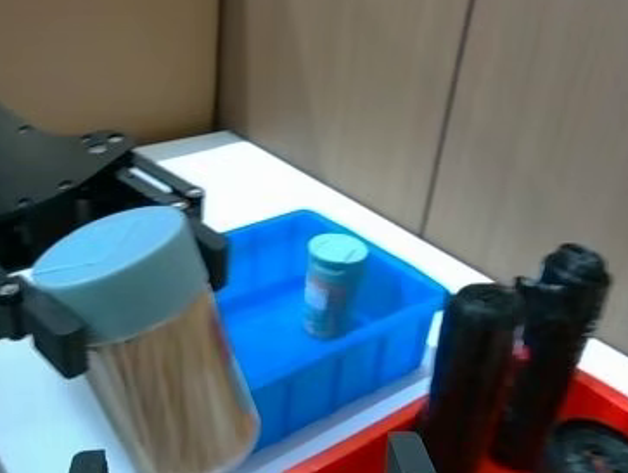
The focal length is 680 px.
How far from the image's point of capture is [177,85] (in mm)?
942

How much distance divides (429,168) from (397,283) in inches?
8.27

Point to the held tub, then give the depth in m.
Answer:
[154,356], 0.192 m

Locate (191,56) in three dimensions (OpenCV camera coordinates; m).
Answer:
(-0.171, -0.250, 0.937)

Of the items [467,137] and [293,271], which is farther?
[467,137]

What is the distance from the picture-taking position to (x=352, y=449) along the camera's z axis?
0.387 m

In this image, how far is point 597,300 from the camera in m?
0.424

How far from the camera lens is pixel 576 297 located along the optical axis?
1.390 feet

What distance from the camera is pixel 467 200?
28.47 inches

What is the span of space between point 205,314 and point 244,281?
41.9cm

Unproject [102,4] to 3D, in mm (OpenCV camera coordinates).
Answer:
(-260, -287, 819)

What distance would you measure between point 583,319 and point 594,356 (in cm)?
22.9

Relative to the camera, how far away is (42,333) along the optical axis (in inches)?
7.07

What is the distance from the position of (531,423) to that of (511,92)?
0.322 m

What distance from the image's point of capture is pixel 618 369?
0.619m

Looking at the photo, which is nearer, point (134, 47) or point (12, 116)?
point (12, 116)

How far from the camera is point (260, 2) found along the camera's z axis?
0.878 meters

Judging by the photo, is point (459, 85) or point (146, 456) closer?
point (146, 456)
